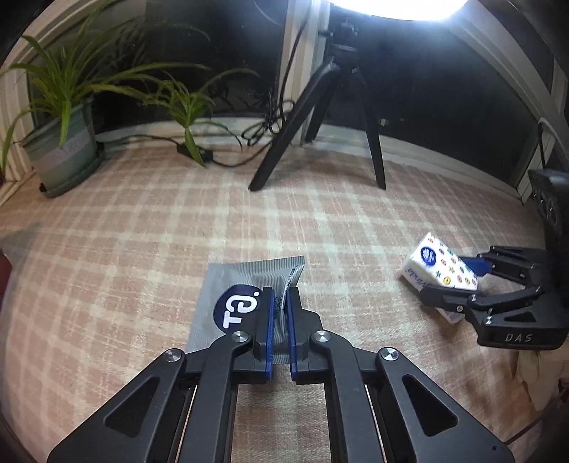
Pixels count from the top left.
Need the closer of the point at (108, 156) and the point at (312, 291) to the camera. the point at (312, 291)
Which of the point at (376, 133) or the point at (162, 325) is the shorter distance from the camera? the point at (162, 325)
Which is the far one, the point at (366, 248) or the point at (196, 342)? the point at (366, 248)
Compute the depth of the point at (197, 270) in camera coordinates. approx. 6.2 inches
Give the 3D distance separating the point at (108, 156) and the point at (162, 325). approx. 13.2 inches
